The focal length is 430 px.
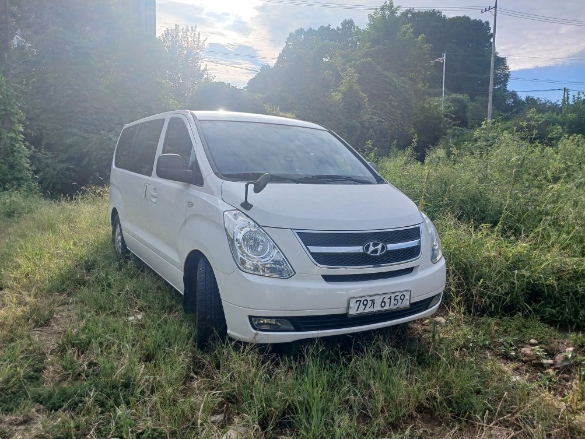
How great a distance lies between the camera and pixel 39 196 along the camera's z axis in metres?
11.2

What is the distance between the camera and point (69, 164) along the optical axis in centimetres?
1252

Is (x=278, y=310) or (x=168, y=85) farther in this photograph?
(x=168, y=85)

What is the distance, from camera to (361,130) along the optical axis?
20515 millimetres

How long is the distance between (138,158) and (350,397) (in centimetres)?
339

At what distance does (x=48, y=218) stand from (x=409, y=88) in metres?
21.7

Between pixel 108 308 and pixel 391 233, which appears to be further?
pixel 108 308

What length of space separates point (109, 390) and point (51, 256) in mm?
3125

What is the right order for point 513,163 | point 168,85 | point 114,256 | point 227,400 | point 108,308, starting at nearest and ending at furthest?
point 227,400, point 108,308, point 114,256, point 513,163, point 168,85

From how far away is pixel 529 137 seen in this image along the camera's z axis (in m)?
7.00

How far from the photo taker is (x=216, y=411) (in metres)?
2.29

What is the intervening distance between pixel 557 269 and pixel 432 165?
521 centimetres

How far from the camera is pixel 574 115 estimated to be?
828 inches

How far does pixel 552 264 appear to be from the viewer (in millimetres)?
3823

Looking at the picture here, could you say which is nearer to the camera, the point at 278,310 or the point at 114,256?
the point at 278,310

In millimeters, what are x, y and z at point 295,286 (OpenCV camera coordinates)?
(17, 377, 2435)

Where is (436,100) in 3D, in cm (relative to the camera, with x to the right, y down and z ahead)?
(939, -775, 2826)

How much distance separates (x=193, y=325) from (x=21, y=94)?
1230 cm

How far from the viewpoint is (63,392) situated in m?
2.38

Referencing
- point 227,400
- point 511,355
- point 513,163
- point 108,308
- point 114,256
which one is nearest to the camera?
point 227,400

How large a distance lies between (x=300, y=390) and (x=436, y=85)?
176 ft

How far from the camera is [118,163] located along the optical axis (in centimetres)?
533

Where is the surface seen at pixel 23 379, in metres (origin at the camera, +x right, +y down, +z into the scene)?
(-1.57, 0.93, 2.53)
